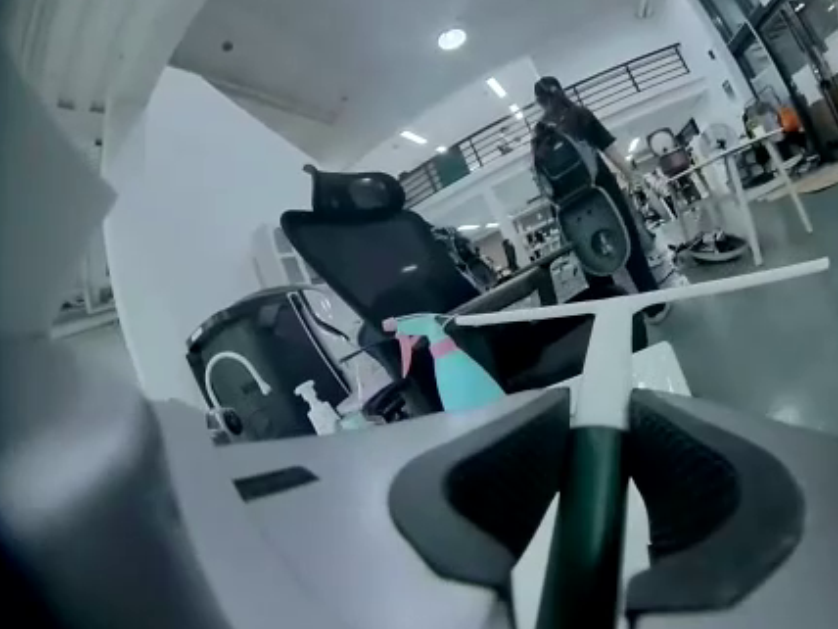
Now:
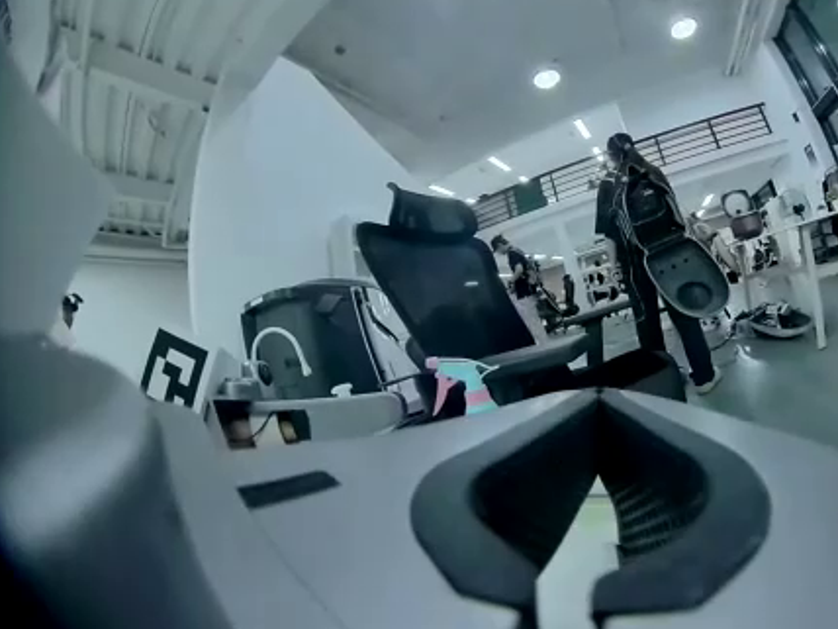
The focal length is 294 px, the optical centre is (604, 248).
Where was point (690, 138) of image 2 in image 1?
[608, 84]
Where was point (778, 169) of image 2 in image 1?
[699, 107]
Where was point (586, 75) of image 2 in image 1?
[493, 31]
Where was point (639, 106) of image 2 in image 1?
[552, 57]
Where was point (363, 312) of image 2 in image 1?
[305, 316]
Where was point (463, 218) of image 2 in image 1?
[388, 190]
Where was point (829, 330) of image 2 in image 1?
[763, 248]
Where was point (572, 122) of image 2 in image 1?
[484, 82]
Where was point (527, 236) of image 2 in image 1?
[457, 207]
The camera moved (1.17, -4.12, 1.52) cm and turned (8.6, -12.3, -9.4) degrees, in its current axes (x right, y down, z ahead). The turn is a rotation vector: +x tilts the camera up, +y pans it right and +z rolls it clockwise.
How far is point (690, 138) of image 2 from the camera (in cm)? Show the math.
In image 1: (608, 84)
Lens distortion: too large to triangulate
Estimated depth ≈ 575.1 cm
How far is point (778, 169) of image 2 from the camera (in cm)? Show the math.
In image 1: (699, 107)
Lens distortion: too large to triangulate
Estimated depth ≈ 566.8 cm
